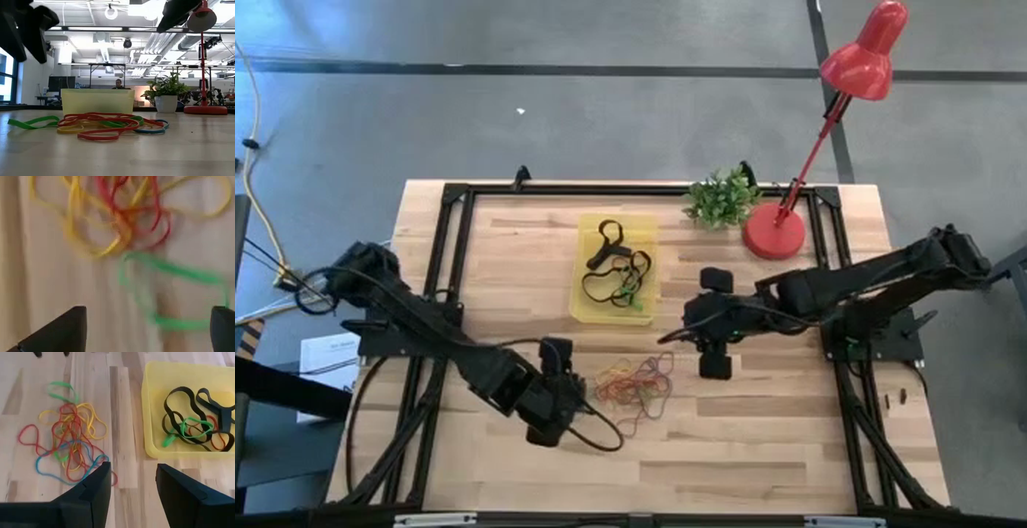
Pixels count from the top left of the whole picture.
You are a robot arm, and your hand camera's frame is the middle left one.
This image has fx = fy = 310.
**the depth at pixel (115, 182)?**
20.9 cm

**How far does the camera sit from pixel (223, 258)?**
18.9 cm

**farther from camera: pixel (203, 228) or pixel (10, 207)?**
pixel (10, 207)

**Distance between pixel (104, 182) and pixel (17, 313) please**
10.9 cm

